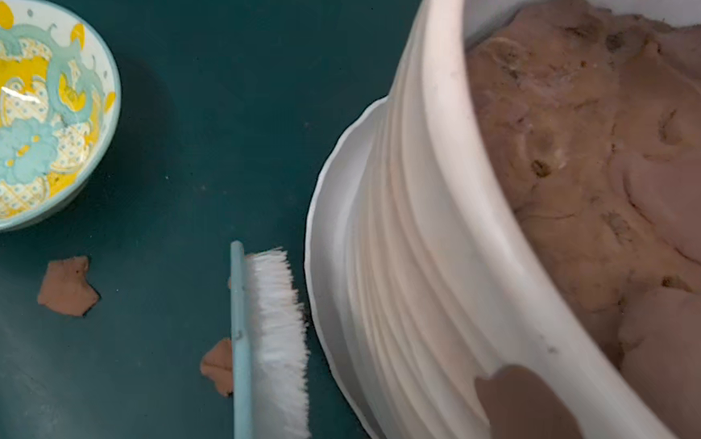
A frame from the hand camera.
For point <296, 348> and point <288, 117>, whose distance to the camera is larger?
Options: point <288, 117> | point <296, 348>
point <288, 117>
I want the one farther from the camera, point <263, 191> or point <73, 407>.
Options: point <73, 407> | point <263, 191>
point <263, 191>
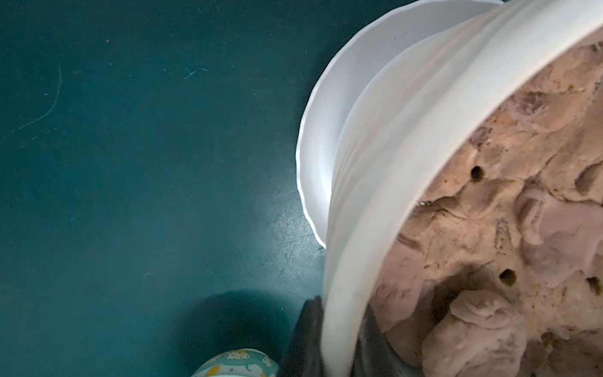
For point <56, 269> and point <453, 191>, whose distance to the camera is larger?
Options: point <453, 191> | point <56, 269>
point <56, 269>
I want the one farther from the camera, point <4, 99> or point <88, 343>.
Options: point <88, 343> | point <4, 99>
point <88, 343>
